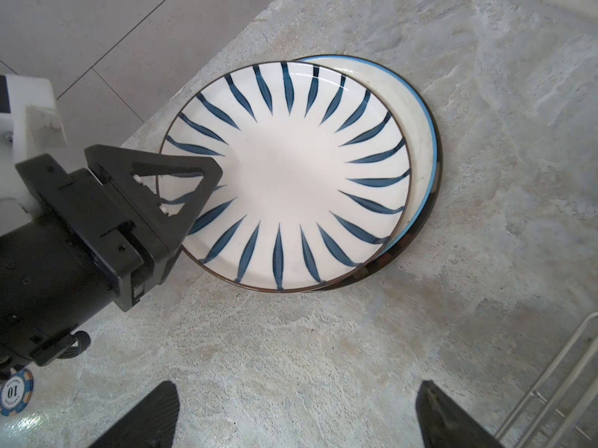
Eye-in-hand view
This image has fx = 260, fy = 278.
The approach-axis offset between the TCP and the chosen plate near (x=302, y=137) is 20.9 cm.
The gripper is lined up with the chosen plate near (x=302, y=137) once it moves 0.7 cm to the right and 6.3 cm up.
